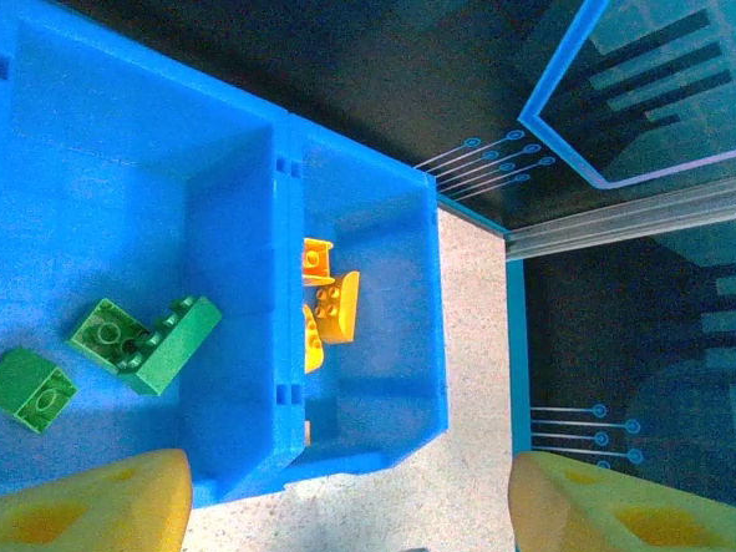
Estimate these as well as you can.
the green brick located at (165, 352) fingertip range:
21.4 centimeters
TCP lateral offset to the green lego located at (26, 386):
left 17.1 centimeters
the green lego located at (26, 386) forward offset from the fingertips along the tool axis:
13.5 centimeters
